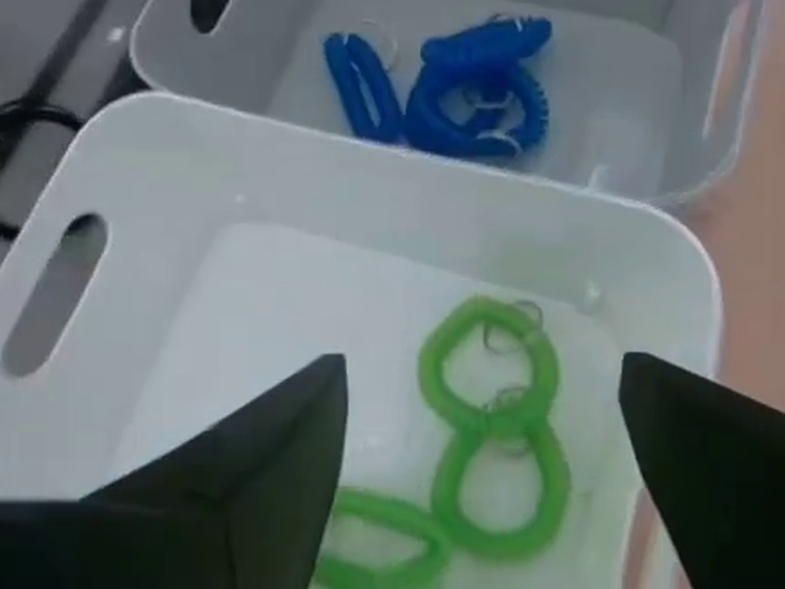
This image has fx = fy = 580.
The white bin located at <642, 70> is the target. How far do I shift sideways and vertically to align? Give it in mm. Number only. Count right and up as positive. [81, 52]
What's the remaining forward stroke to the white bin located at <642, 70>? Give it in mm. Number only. 162
